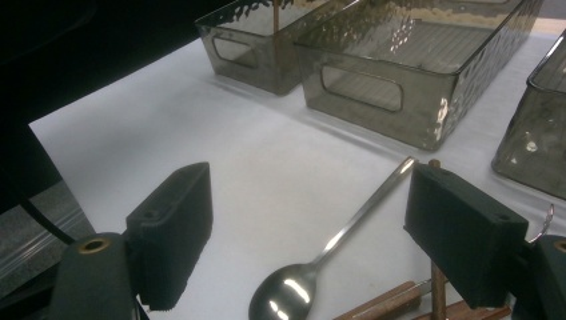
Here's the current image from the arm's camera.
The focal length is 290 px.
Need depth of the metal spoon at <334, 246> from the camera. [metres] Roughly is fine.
Roughly 0.21 metres
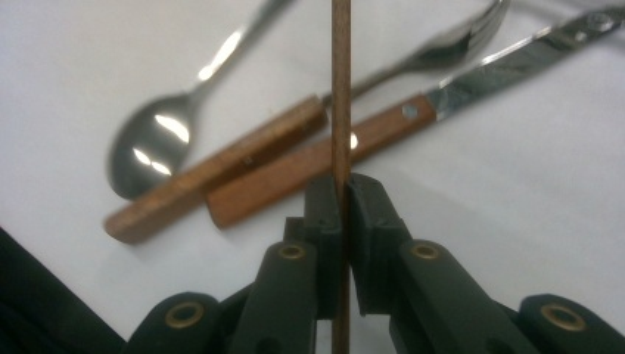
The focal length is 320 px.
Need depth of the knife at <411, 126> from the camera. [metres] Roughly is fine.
Roughly 0.13 metres
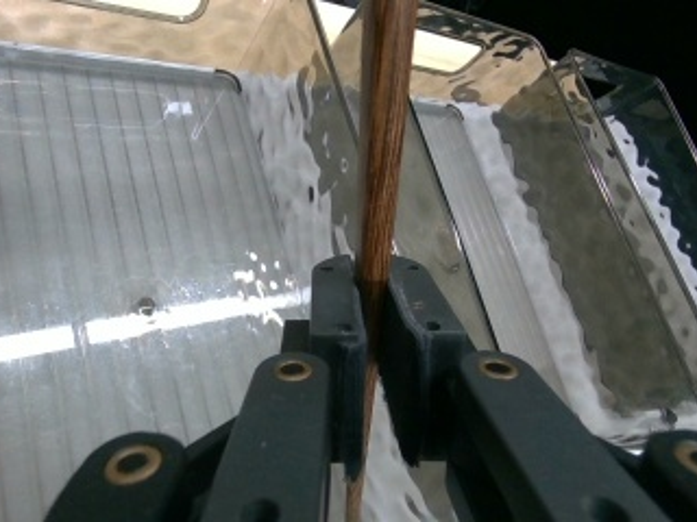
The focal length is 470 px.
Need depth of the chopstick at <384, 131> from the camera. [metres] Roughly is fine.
Roughly 0.08 metres
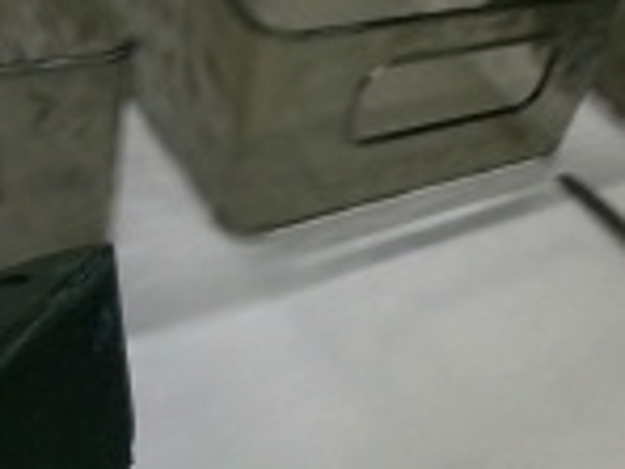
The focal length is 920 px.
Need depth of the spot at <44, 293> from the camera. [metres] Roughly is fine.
Roughly 0.09 metres
